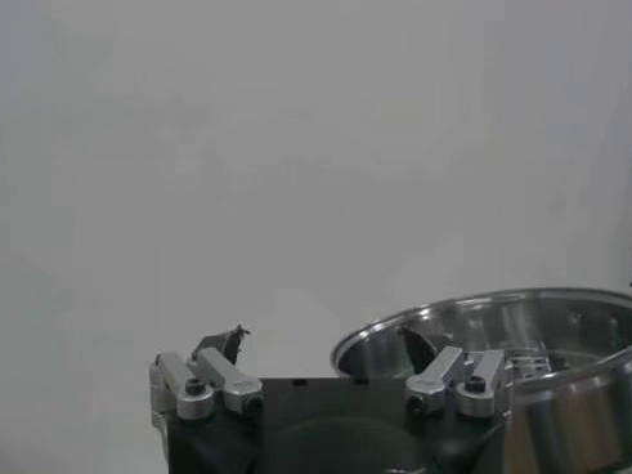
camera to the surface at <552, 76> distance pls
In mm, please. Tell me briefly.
The depth is 768 millimeters.
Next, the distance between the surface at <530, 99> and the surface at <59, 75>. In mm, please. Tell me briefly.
My estimate is 791 millimeters.
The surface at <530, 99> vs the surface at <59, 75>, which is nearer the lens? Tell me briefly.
The surface at <59, 75>.
